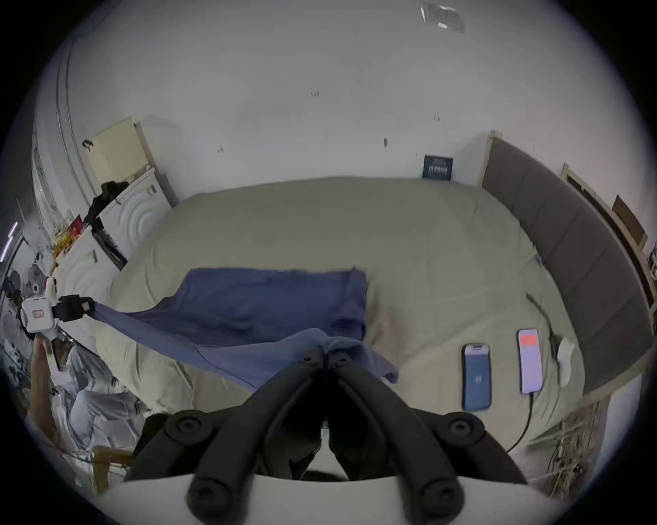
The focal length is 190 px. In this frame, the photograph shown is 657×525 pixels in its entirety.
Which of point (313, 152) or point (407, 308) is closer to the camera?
point (407, 308)

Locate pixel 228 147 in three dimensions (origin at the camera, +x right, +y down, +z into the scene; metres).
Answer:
(-0.611, -0.709, 0.952)

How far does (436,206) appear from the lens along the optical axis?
693 mm

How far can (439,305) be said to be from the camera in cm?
41.4

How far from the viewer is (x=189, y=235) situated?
0.77 meters

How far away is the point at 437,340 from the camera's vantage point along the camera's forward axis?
0.36 meters

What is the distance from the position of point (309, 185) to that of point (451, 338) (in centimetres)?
91.2

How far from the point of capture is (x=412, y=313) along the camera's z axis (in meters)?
0.41

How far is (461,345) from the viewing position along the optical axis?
34.2cm

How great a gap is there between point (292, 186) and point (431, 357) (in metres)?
0.96

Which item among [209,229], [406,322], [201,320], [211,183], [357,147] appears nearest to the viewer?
[406,322]

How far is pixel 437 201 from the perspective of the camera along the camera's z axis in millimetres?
724

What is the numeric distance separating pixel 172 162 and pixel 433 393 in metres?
1.85

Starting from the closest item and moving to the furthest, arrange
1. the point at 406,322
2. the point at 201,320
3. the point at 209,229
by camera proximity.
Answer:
1. the point at 406,322
2. the point at 201,320
3. the point at 209,229

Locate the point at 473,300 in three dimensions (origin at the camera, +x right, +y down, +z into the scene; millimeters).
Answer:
(370, 96, 401)

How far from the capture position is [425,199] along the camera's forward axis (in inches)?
29.48

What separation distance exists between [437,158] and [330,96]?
2.154 feet

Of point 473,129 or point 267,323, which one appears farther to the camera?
point 473,129

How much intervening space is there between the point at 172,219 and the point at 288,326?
1.11m

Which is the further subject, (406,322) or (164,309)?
(164,309)

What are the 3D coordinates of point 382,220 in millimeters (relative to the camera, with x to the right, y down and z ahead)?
(189, -148, 659)

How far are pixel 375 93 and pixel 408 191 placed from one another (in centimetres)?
52.1

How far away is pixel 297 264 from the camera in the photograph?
562mm
